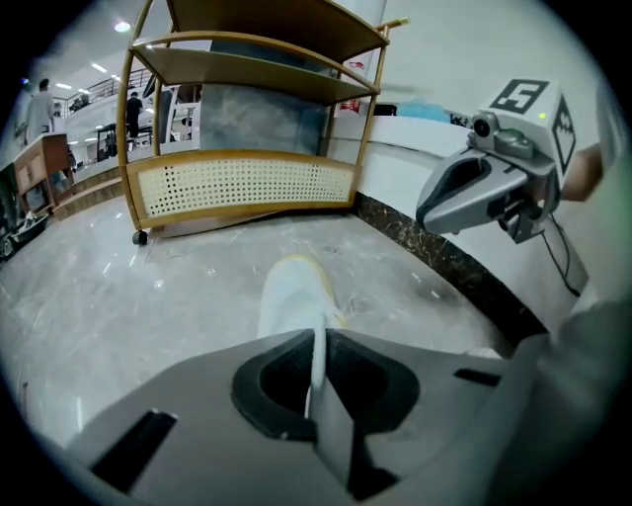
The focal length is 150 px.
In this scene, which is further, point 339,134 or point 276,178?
point 339,134

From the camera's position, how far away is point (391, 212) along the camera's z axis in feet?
1.54

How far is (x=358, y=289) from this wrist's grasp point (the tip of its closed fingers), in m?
0.19

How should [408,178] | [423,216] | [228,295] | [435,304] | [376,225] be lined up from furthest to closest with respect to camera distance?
1. [376,225]
2. [408,178]
3. [435,304]
4. [228,295]
5. [423,216]

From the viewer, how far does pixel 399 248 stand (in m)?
0.46

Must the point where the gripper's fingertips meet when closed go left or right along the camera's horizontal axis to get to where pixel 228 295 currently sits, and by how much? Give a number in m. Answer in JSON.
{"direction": "left", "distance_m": 0.152}

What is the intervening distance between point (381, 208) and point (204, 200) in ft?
1.75

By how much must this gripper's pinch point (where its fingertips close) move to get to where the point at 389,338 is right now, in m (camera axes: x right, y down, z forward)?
(0.106, 0.084, 0.095)

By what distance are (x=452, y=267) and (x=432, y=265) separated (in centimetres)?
6.2

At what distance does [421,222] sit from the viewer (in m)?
0.12

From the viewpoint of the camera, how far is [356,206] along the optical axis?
59.0 cm

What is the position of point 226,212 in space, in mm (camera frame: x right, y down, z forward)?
(-225, -98, 329)

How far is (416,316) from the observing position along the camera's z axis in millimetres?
246

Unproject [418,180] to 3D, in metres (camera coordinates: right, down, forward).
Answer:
(0.303, -0.218, 0.373)

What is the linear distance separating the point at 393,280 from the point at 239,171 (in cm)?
43.8

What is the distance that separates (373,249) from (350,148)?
44.0 centimetres

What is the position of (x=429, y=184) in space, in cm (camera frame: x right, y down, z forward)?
(12.2, -7.5, 13.2)

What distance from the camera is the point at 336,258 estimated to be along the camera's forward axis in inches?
13.83

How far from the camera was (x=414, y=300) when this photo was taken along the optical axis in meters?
0.28

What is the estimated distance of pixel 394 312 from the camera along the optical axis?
248 millimetres

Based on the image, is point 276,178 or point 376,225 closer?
point 276,178

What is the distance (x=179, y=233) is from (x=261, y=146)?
460mm

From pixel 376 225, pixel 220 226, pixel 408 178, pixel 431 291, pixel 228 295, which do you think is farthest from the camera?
pixel 376 225

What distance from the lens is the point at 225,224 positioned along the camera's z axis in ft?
1.17

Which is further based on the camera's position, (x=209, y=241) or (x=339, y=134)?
(x=339, y=134)

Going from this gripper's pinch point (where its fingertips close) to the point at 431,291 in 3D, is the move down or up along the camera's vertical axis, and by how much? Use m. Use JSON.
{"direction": "down", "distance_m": 0.043}

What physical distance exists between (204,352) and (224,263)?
0.17m
